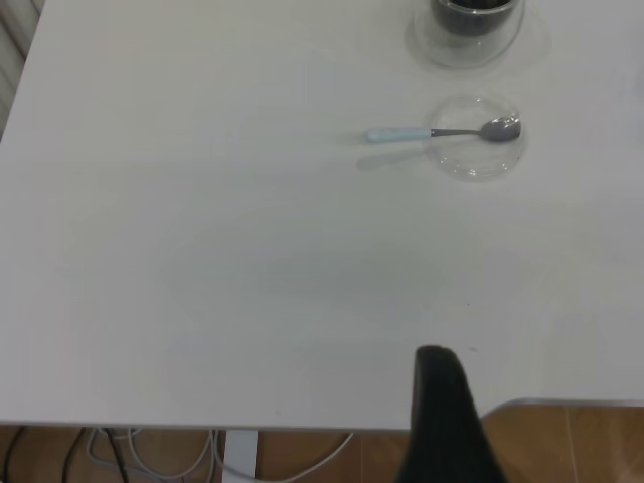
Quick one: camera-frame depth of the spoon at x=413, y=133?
Close to 21.7 inches.
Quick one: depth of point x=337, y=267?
Close to 20.0 inches.
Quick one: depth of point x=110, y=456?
Close to 47.5 inches.
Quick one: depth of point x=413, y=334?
Close to 18.9 inches.
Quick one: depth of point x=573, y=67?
Close to 23.0 inches.
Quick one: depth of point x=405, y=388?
Close to 18.2 inches.
